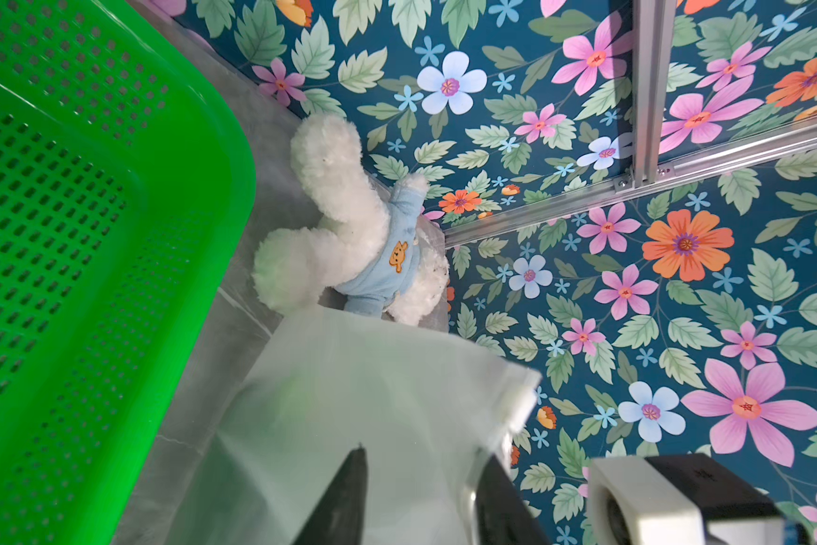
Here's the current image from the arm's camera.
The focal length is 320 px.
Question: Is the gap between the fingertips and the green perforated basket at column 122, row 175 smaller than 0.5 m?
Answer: Yes.

